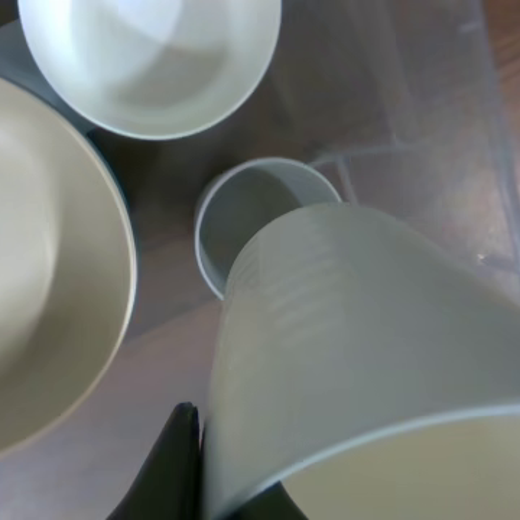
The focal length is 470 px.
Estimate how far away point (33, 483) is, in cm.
34.4
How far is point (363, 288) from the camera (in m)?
0.086
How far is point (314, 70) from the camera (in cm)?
29.9
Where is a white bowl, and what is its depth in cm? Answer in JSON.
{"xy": [155, 64], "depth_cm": 26.1}
